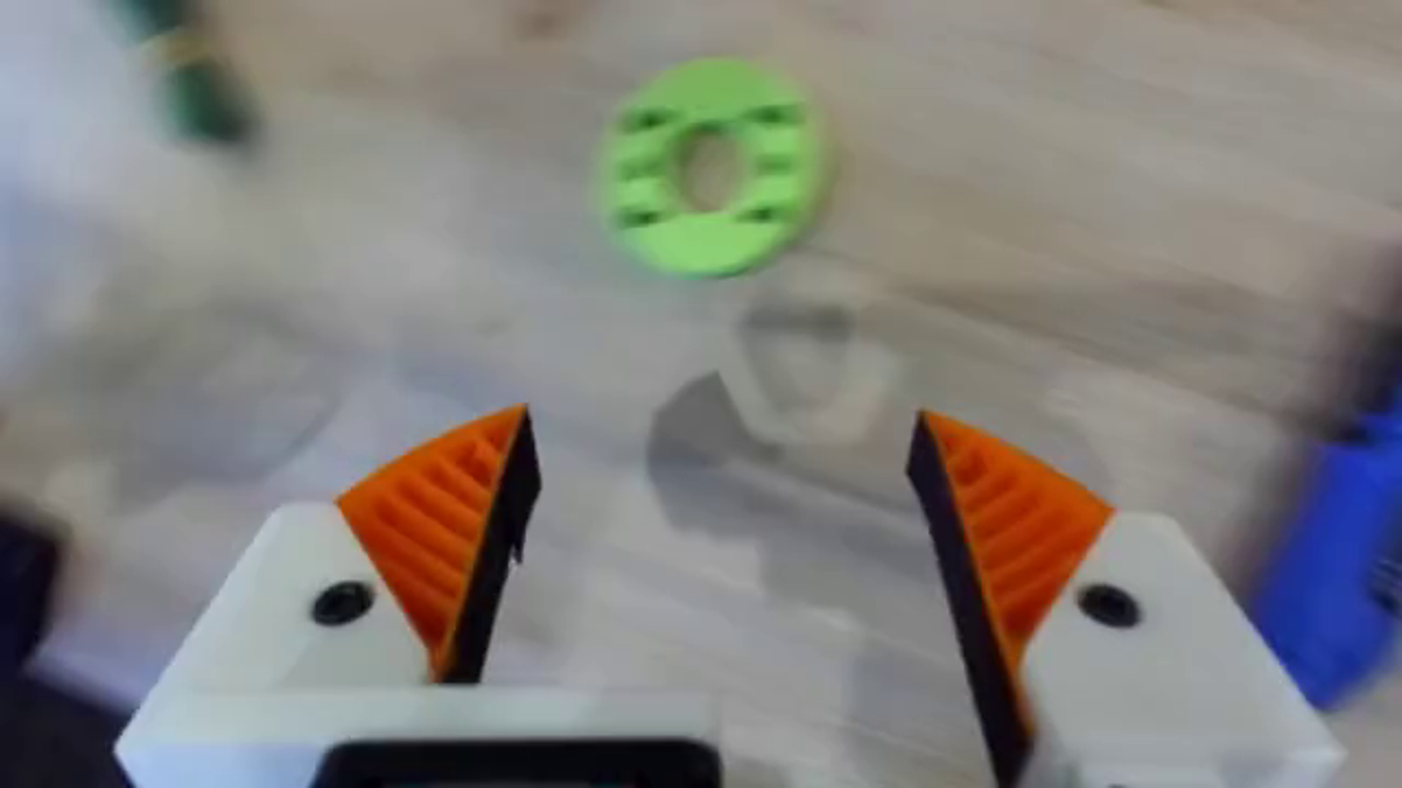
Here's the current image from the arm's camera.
Looking at the green disc @ (717, 95), how wide is it? Roughly 9 cm.
Tell me the distance from the camera to the green disc @ (717, 95). Roughly 33 cm.
